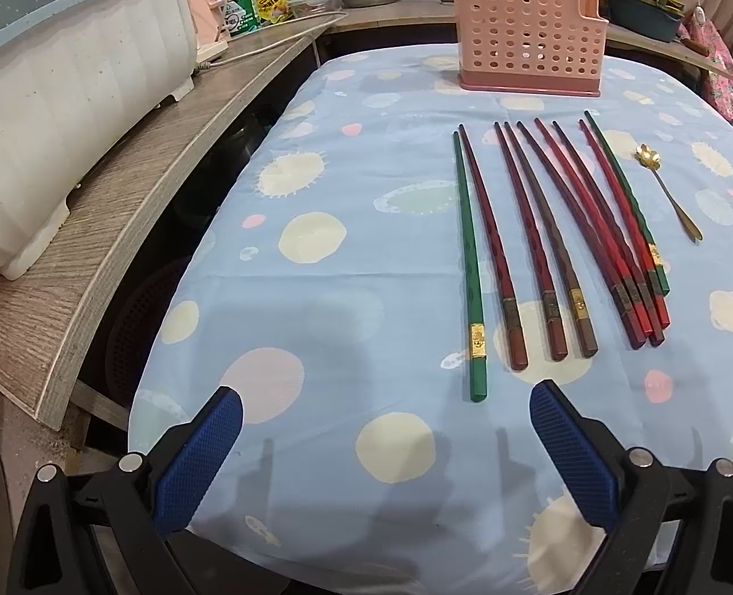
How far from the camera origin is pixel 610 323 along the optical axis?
0.162m

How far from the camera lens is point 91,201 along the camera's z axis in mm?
227

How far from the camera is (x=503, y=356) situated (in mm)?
167

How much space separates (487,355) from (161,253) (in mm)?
587

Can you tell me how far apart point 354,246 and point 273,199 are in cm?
9.7

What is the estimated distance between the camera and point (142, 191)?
0.682ft

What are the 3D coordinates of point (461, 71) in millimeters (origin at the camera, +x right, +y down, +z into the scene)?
(113, -273, 352)

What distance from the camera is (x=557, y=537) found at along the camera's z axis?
0.109 metres

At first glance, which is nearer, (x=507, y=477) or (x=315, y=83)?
(x=507, y=477)

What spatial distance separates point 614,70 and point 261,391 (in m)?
0.651

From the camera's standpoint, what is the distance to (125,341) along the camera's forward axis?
0.474 meters

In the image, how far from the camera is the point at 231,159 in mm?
538

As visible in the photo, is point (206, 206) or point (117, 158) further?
point (206, 206)

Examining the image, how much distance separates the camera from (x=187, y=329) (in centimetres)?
21.2

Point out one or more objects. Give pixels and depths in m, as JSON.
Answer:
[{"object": "pink perforated utensil holder", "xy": [529, 43], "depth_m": 0.287}, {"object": "blue spotted tablecloth", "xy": [325, 312], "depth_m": 0.202}, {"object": "small gold spoon", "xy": [667, 192], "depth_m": 0.208}, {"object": "wooden counter", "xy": [113, 232], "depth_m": 0.185}]

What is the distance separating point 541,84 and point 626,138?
0.127 metres

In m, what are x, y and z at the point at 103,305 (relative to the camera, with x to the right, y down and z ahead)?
(-0.157, 0.007, 0.167)

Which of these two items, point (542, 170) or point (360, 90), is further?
point (360, 90)
